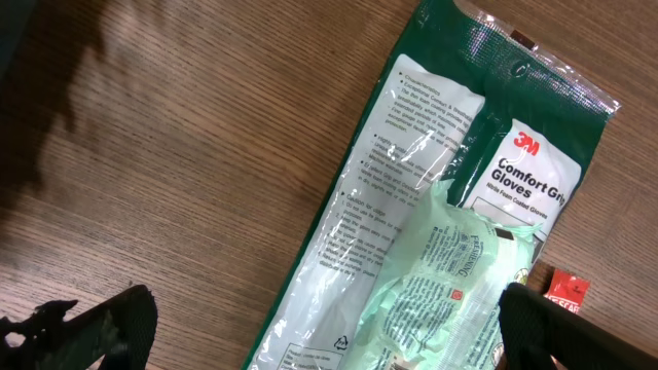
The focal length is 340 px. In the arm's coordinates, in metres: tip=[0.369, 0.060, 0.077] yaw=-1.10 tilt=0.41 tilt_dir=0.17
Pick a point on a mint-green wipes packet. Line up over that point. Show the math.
Mint-green wipes packet: at (458, 256)
Spot straight below the gripper: (308, 238)
Gap right in the picture ≈ 0.063 m
Gap up in the picture ≈ -0.001 m
Picture right, in the arm's axes = (cos(yaw), sin(yaw)) = (cos(-1.10), sin(-1.10)) = (0.454, -0.891)
Picture up, in the arm's axes = (-sin(yaw), cos(yaw)) = (0.891, 0.454)
Move = gap right * picture right + gap up * picture up = 0.063 * (0.454, -0.891) + (-0.001) * (0.891, 0.454) = (0.028, -0.057) m
New position = tip + move = (0.369, 0.060) + (0.028, -0.057) = (0.397, 0.003) m
Distance to move = sqrt(0.028^2 + (-0.057)^2) = 0.064 m
Lined up to begin with (within 0.02 m)? 0.064 >= 0.02, so no
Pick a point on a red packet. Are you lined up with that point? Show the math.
Red packet: at (570, 287)
Spot straight below the gripper: (308, 238)
Gap right in the picture ≈ 0.159 m
Gap up in the picture ≈ -0.034 m
Picture right, in the arm's axes = (cos(yaw), sin(yaw)) = (cos(-1.10), sin(-1.10)) = (0.454, -0.891)
Picture up, in the arm's axes = (-sin(yaw), cos(yaw)) = (0.891, 0.454)
Move = gap right * picture right + gap up * picture up = 0.159 * (0.454, -0.891) + (-0.034) * (0.891, 0.454) = (0.042, -0.157) m
New position = tip + move = (0.369, 0.060) + (0.042, -0.157) = (0.411, -0.097) m
Distance to move = sqrt(0.042^2 + (-0.157)^2) = 0.163 m
Lined up (within 0.02 m)? 0.163 >= 0.02, so no
